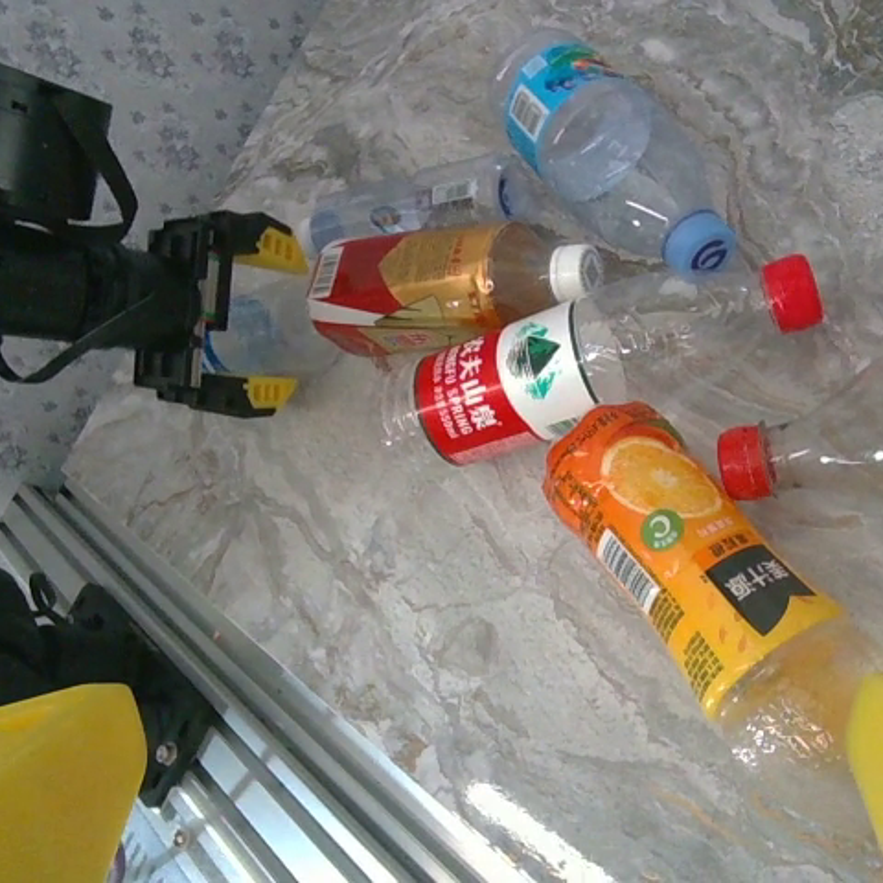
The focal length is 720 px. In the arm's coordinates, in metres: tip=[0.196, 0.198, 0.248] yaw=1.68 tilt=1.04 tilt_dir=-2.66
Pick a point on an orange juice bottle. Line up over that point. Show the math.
Orange juice bottle: pixel (766, 648)
Spot straight below the gripper: (814, 778)
Gap right in the picture ≈ 0.001 m
Gap up in the picture ≈ 0.037 m
Picture right, in the arm's axes = (cos(yaw), sin(yaw)) = (cos(1.68), sin(1.68)) = (-0.109, 0.994)
Picture up, in the arm's axes = (-sin(yaw), cos(yaw)) = (-0.994, -0.109)
Move = gap right · picture right + gap up · picture up = 0.001 · (-0.109, 0.994) + 0.037 · (-0.994, -0.109) = (-0.037, -0.003) m
Target = tip + move = (0.196, 0.198) + (-0.037, -0.003) = (0.159, 0.195) m
Distance to move = √((-0.037)² + (-0.003)²) = 0.037 m
Lined up before the move (within 0.02 m)? 0.037 ≥ 0.02, so no
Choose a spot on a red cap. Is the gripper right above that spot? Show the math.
Red cap: pixel (790, 284)
Spot straight below the gripper: (814, 778)
Gap right in the picture ≈ 0.037 m (as if seen from straight overhead; perspective puts the point's pixel left of the landing spot)
Gap up in the picture ≈ 0.186 m
Picture right, in the arm's axes = (cos(yaw), sin(yaw)) = (cos(1.68), sin(1.68)) = (-0.109, 0.994)
Picture up, in the arm's axes = (-sin(yaw), cos(yaw)) = (-0.994, -0.109)
Move = gap right · picture right + gap up · picture up = 0.037 · (-0.109, 0.994) + 0.186 · (-0.994, -0.109) = (-0.189, 0.017) m
Target = tip + move = (0.196, 0.198) + (-0.189, 0.017) = (0.007, 0.215) m
Distance to move = √((-0.189)² + 0.017²) = 0.190 m
Lined up (within 0.02 m)? 0.190 ≥ 0.02, so no
